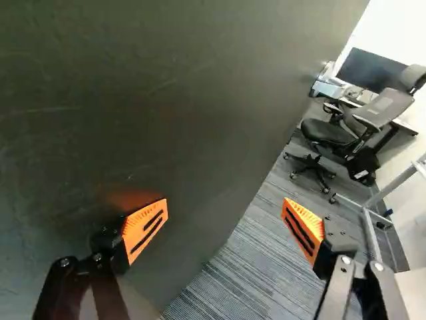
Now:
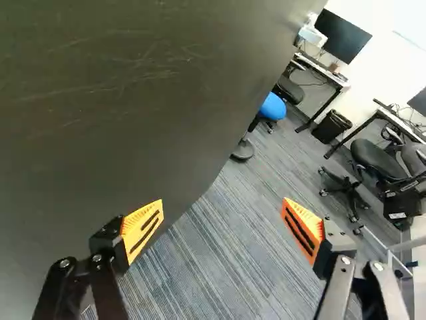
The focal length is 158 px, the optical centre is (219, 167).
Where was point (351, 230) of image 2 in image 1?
[327, 200]
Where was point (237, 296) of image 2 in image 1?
[242, 307]
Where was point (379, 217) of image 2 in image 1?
[347, 180]
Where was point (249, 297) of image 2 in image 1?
[254, 302]
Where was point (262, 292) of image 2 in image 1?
[266, 293]
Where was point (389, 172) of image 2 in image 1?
[338, 140]
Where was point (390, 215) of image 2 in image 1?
[355, 176]
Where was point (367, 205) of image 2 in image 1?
[333, 173]
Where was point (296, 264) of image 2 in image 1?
[289, 251]
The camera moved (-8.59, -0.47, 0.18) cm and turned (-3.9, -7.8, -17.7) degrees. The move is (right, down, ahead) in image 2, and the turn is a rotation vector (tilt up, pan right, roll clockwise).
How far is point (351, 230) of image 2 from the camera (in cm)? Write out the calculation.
Same point in image 1: (327, 200)
Lens distortion: small
Corrected for the turn = (327, 200) rotated by (3.9, 7.8, 17.7) degrees = (343, 229)
Parallax in x = 343 - 351 = -8 px, too small to triangulate
Depth by eye ≈ 145.6 cm
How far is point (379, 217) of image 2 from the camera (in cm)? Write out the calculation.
Same point in image 1: (347, 180)
Lens distortion: too large to triangulate
Depth by eye ≈ 176.3 cm
